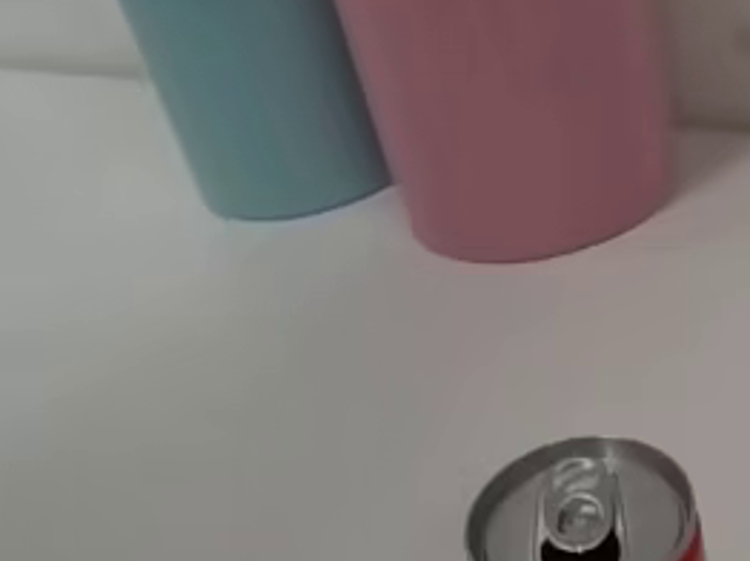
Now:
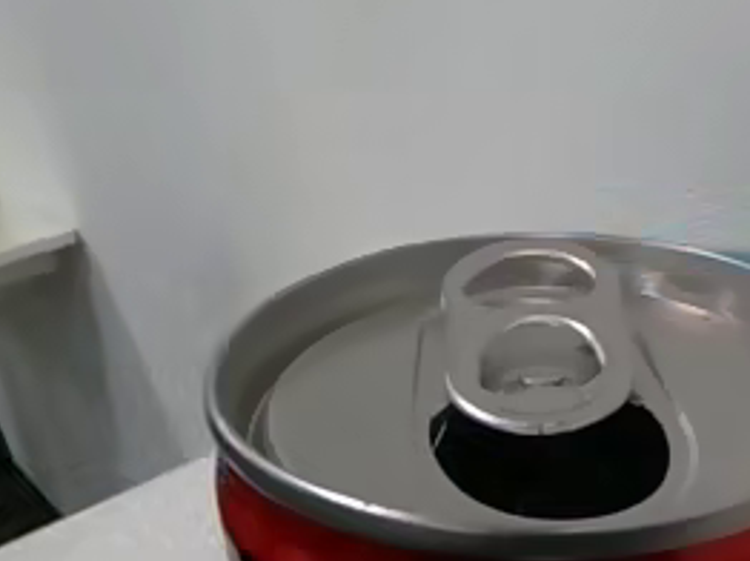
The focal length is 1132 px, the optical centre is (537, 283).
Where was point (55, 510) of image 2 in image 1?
out of view
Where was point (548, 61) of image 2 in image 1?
out of view
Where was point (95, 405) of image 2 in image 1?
out of view
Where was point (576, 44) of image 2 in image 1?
out of view
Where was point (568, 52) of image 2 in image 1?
out of view
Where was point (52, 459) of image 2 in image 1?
out of view
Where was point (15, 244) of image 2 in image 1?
out of view
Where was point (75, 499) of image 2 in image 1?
out of view
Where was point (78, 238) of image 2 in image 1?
out of view
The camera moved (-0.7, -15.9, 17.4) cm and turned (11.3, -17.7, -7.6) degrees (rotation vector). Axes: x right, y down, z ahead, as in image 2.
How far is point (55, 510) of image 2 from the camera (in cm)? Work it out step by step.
Same point in image 1: out of view, so can't triangulate
Depth by eye ≈ 286.9 cm
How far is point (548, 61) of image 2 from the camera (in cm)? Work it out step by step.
Same point in image 1: out of view, so can't triangulate
Depth by eye ≈ 62.3 cm
